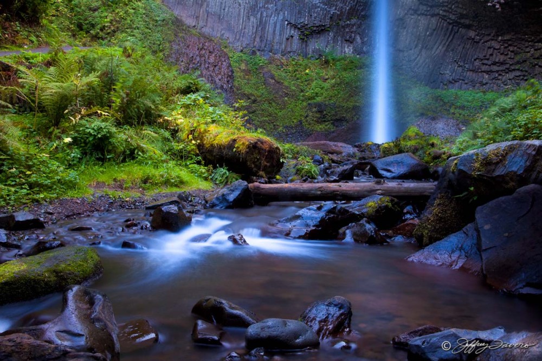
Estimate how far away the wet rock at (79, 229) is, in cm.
491.6
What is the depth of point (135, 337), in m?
2.40
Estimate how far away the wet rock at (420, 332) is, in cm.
238.7
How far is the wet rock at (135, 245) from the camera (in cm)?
450.8
